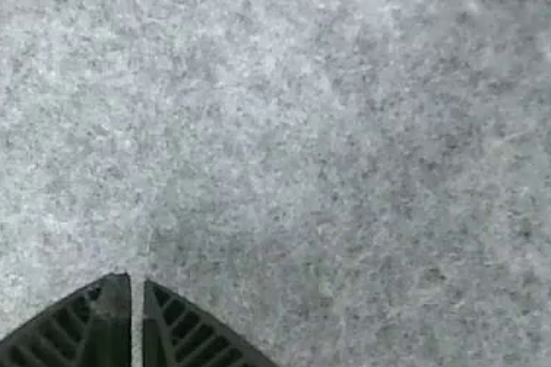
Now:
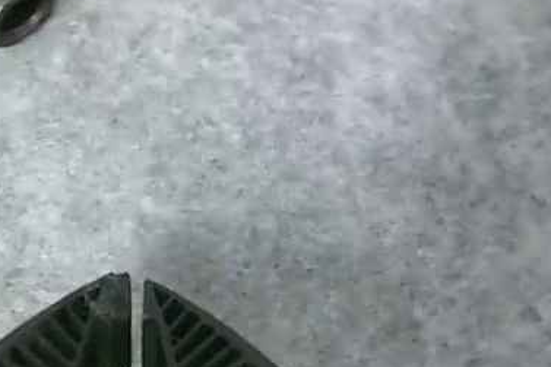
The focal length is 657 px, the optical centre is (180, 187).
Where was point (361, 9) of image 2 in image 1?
[232, 0]
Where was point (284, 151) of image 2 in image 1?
[176, 150]
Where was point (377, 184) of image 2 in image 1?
[271, 169]
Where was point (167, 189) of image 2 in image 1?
[67, 203]
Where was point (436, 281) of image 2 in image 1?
[339, 254]
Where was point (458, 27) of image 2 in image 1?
[327, 4]
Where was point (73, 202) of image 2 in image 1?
out of view
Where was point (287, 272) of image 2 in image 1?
[195, 267]
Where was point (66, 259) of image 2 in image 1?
out of view
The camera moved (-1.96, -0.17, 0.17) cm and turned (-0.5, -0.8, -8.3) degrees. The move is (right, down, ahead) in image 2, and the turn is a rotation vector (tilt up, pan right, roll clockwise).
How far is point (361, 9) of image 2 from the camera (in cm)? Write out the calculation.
Same point in image 1: (232, 0)
Lens distortion: small
Corrected for the turn = (232, 0) rotated by (0.5, 0.8, 8.3) degrees = (268, 4)
Parallax in x = 268 - 361 = -93 px
Pixels from centre = 268 - 180 = 88 px
Depth = (focal length · move right - pixels from centre · move ahead) / parallax = (657 · (-1.96) - 88 · 0.17) / (-93) = (-1287.72 - 14.96) / (-93) = -1302.68 / (-93) = 14.0 cm
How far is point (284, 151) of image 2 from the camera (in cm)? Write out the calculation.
Same point in image 1: (176, 150)
Lens distortion: small
Corrected for the turn = (176, 150) rotated by (0.5, 0.8, 8.3) degrees = (191, 145)
Parallax in x = 191 - 284 = -93 px
Pixels from centre = 191 - 180 = 11 px
Depth = (focal length · move right - pixels from centre · move ahead) / parallax = (657 · (-1.96) - 11 · 0.17) / (-93) = (-1287.72 - 1.87) / (-93) = -1289.59 / (-93) = 13.9 cm
